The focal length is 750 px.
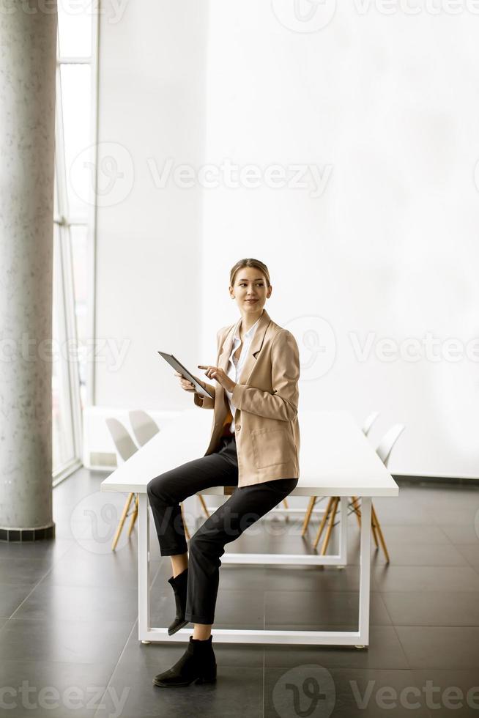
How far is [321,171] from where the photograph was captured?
6660 mm

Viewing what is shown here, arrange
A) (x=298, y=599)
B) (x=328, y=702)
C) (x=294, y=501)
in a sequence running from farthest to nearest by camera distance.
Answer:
(x=294, y=501)
(x=298, y=599)
(x=328, y=702)

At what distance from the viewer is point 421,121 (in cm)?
648

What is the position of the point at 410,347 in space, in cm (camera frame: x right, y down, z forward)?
(152, -10, 664)

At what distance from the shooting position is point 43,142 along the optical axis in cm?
469

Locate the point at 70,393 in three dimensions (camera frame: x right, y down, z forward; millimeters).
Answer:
(-1645, 339, 7305)

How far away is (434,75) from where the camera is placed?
6.45 metres

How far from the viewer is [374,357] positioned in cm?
671

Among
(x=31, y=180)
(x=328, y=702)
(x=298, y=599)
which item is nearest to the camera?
(x=328, y=702)

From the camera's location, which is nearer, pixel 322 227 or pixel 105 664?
pixel 105 664

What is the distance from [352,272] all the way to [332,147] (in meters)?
1.11

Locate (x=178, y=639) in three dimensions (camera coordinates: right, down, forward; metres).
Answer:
(-0.27, 1.25, 3.34)

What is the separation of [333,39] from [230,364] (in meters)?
4.37

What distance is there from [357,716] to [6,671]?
1.41 metres

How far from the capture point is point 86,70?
22.9ft

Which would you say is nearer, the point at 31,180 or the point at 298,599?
the point at 298,599

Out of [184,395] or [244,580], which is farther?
[184,395]

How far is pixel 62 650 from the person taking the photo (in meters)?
3.26

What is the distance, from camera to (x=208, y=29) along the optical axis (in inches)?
264

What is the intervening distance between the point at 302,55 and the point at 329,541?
4.23m

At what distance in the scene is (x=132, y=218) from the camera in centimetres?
688

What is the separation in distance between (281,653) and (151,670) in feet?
1.88

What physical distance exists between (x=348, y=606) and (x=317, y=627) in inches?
12.8
